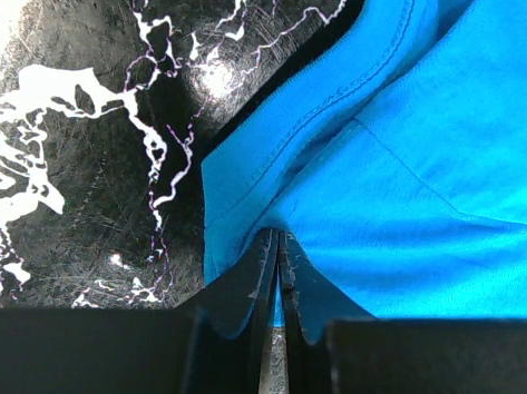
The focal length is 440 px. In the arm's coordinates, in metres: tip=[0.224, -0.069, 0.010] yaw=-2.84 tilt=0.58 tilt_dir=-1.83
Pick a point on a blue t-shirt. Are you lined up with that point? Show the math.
Blue t-shirt: pixel (457, 140)
Going straight down, the gripper lands at: (274, 245)
Gap right in the picture ~ 0.066 m
Gap up in the picture ~ 0.033 m
Picture right, in the arm's axes = (cos(yaw), sin(yaw)) = (cos(-2.84), sin(-2.84)) = (-0.955, -0.297)
Picture up, in the arm's axes = (-sin(yaw), cos(yaw)) = (0.297, -0.955)
Move = gap right * picture right + gap up * picture up = 0.066 * (-0.955, -0.297) + 0.033 * (0.297, -0.955) = (-0.053, -0.051) m
Goal = tip + move = (0.224, -0.069) + (-0.053, -0.051) = (0.171, -0.120) m
Distance to move = sqrt((-0.053)**2 + (-0.051)**2) = 0.074 m
Lined up (within 0.02 m)? 0.074 >= 0.02, so no
